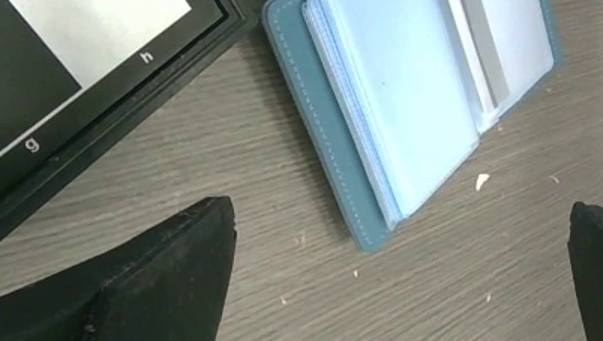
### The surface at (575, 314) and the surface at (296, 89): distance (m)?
Straight line: 0.260 meters.

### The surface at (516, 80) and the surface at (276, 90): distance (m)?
Straight line: 0.126 meters.

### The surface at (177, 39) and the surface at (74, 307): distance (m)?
Straight line: 0.105 meters.

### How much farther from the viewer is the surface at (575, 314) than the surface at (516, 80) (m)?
That's about 0.089 meters.

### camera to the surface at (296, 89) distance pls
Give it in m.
About 0.218 meters.

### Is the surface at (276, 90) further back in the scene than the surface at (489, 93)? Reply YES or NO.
NO

